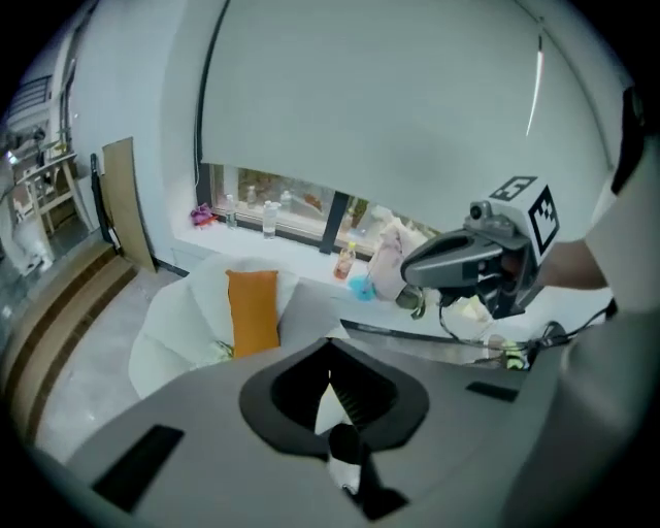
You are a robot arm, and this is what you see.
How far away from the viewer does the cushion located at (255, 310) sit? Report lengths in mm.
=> 539 mm.
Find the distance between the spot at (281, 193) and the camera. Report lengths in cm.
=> 102 cm.
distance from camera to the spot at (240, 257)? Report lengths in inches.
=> 24 in.
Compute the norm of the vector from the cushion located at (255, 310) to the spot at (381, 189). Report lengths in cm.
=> 76 cm.
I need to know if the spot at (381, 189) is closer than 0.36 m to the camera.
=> No.
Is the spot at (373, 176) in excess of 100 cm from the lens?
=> No.
